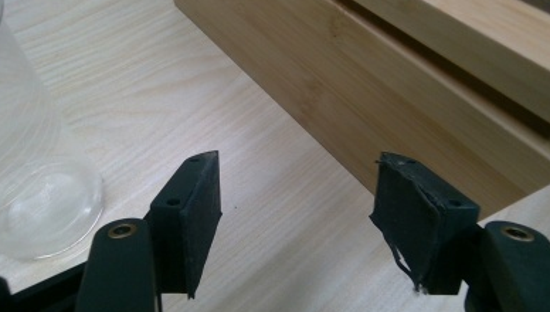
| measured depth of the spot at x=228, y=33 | 185 millimeters |
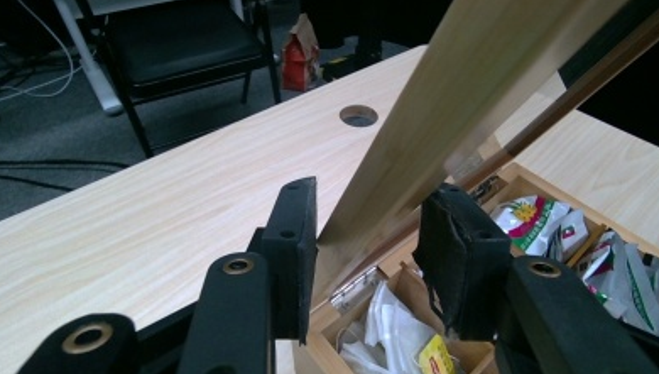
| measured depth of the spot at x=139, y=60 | 984 millimeters |
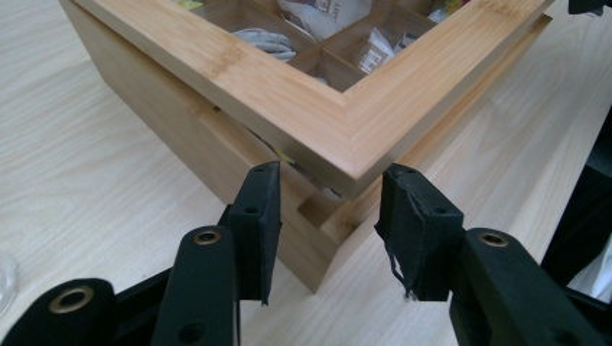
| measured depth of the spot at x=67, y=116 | 225 millimeters |
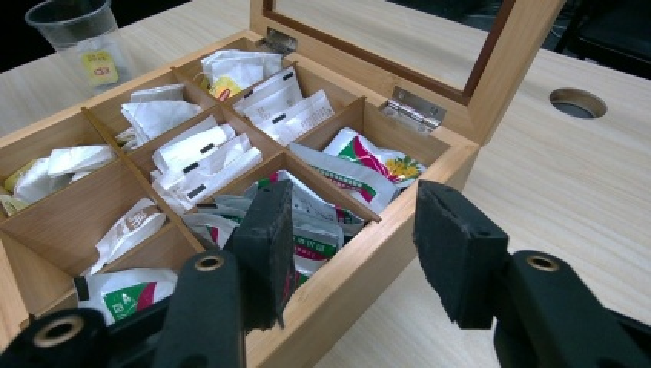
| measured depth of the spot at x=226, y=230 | 163 millimeters |
